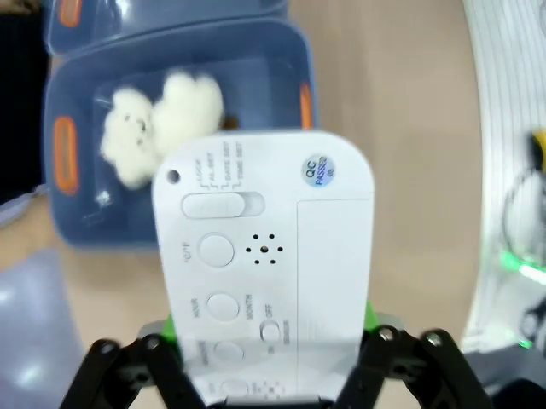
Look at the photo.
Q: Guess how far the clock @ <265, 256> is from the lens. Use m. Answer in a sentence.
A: The scene depth at the clock @ <265, 256> is 0.096 metres.
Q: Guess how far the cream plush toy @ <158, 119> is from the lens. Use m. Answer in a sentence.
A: The scene depth at the cream plush toy @ <158, 119> is 0.270 metres.
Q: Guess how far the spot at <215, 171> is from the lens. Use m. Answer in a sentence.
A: The scene depth at the spot at <215, 171> is 0.090 metres.
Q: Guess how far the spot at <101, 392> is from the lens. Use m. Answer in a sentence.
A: The scene depth at the spot at <101, 392> is 0.073 metres.
